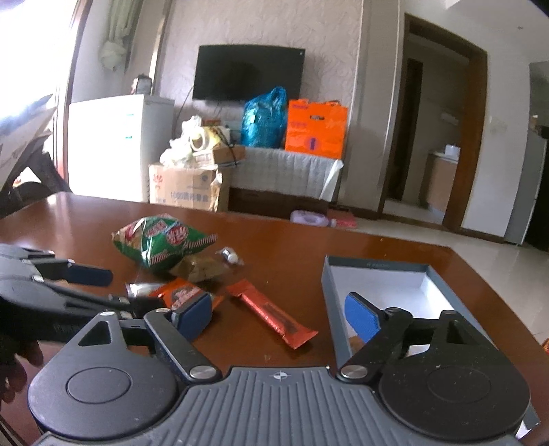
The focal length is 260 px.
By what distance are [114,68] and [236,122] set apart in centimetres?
146.8

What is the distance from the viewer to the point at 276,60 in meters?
1.770

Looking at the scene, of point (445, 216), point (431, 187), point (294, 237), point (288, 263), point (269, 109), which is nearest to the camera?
point (288, 263)

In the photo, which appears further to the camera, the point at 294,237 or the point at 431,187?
the point at 431,187

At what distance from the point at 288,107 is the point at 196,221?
1.549 meters

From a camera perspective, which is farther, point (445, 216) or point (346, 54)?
point (445, 216)

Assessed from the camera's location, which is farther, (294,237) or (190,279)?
(294,237)

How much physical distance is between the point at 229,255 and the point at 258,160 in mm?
1485

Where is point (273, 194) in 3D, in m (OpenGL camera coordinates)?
(-0.040, 0.291, -1.858)

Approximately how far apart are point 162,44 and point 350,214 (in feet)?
8.033

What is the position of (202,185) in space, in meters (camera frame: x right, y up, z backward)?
(-0.457, 0.290, -1.458)

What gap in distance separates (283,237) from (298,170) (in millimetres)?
1360

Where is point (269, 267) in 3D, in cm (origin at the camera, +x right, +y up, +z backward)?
(-1.4, -4.9, -38.2)

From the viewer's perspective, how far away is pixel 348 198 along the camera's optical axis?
2239 millimetres

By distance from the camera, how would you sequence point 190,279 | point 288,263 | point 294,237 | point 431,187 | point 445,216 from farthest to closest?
point 431,187 → point 445,216 → point 294,237 → point 288,263 → point 190,279

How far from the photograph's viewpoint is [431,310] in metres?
0.307

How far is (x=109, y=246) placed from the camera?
36.6 cm

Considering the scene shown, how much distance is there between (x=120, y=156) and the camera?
1.571m

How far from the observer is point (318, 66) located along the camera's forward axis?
1.837m

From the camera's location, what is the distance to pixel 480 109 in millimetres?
1779

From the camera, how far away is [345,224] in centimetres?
188.3

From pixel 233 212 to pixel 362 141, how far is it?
124.9cm

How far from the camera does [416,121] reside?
9.780 feet
